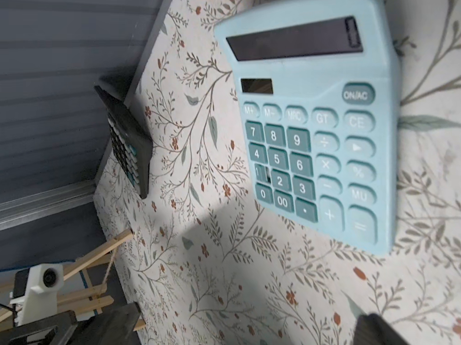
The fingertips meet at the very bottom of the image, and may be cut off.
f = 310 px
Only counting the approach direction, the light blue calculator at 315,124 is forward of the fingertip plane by 11.6 cm.
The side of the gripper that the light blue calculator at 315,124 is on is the right.
